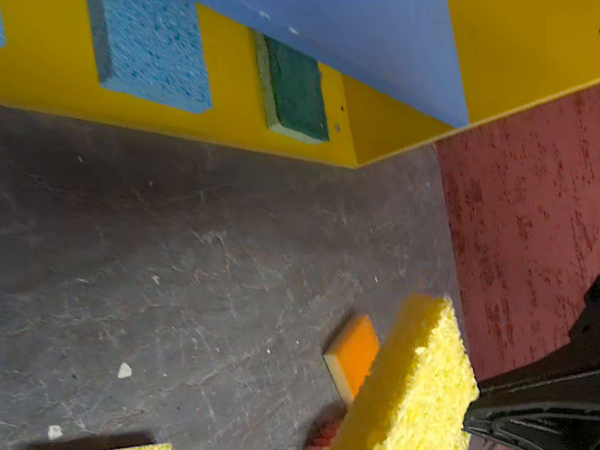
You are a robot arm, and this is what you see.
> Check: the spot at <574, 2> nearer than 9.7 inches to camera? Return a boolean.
False
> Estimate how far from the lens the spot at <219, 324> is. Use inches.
Around 14.2 inches.
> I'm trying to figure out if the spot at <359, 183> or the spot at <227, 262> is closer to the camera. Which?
The spot at <227, 262>.
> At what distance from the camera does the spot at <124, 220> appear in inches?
Around 12.6 inches.
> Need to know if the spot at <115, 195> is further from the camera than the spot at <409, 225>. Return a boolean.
False
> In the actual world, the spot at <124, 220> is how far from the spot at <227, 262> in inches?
Around 3.4 inches.
